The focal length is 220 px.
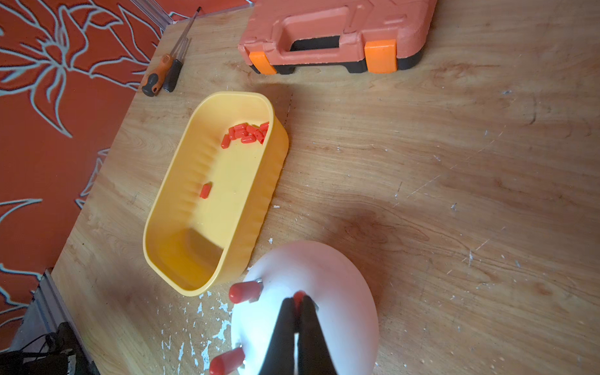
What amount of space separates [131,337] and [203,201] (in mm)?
242

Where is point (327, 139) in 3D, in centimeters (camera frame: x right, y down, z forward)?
(3.7, -6.2, 29.6)

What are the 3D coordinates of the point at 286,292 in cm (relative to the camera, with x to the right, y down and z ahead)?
(-0.9, 6.3, 14.1)

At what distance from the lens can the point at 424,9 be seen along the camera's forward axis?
221 mm

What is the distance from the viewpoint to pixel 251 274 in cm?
16.7

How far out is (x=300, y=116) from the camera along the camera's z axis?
1.071ft

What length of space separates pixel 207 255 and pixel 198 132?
0.18 metres

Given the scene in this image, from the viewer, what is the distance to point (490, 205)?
7.93 inches

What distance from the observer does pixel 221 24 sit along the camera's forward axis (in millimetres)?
507

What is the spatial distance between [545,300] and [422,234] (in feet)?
0.30

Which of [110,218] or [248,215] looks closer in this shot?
[248,215]

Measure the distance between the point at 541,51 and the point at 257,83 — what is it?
364mm

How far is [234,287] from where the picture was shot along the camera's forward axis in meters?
0.14

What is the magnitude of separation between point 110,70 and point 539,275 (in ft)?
3.00

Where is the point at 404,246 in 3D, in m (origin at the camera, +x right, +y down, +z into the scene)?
(0.106, 0.056, 0.223)

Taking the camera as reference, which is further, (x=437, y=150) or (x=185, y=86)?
(x=185, y=86)

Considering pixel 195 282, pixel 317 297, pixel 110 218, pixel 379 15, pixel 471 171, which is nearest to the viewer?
pixel 317 297

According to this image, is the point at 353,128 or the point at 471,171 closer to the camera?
the point at 471,171

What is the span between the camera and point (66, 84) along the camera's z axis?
1.757 feet

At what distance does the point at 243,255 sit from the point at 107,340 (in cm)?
34.5

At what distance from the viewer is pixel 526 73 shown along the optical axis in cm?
21.5

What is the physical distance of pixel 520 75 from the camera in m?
0.22

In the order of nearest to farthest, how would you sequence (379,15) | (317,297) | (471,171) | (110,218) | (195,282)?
(317,297) → (471,171) → (379,15) → (195,282) → (110,218)
